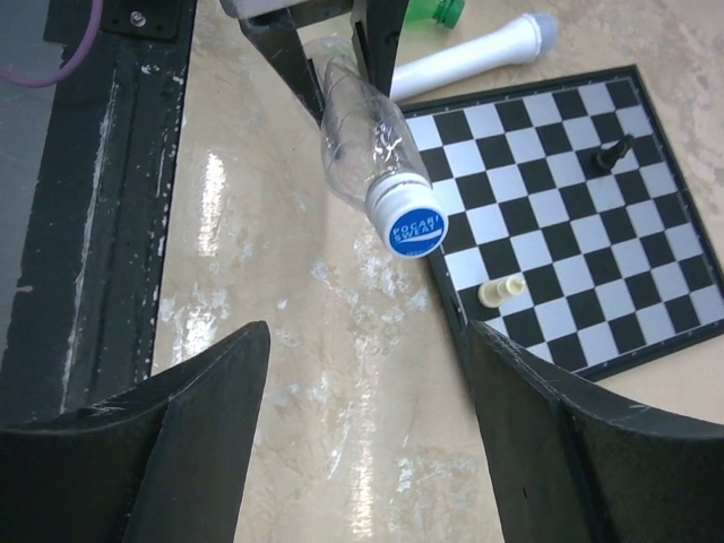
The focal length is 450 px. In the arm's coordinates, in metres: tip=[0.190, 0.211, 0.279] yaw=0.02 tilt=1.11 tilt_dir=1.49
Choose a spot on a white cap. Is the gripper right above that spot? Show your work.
White cap: pixel (405, 214)
Spot straight below the gripper: (315, 361)
Offset right in the image ≈ 0.019 m
Offset up in the image ≈ 0.049 m
Image right, in the arm's axes = (cos(yaw), sin(yaw)) = (cos(0.02), sin(0.02)) = (1.000, 0.020)
Image up, in the arm's axes = (-sin(yaw), cos(yaw)) = (-0.020, 1.000)
Move = offset right × image right + offset up × image up = 0.019 × (1.000, 0.020) + 0.049 × (-0.020, 1.000) = (0.018, 0.049) m
Goal = tip + move = (0.190, 0.211) + (0.018, 0.049) = (0.208, 0.260) m
Length of the move = √(0.018² + 0.049²) = 0.052 m
Lined up (within 0.02 m)? 0.052 ≥ 0.02, so no
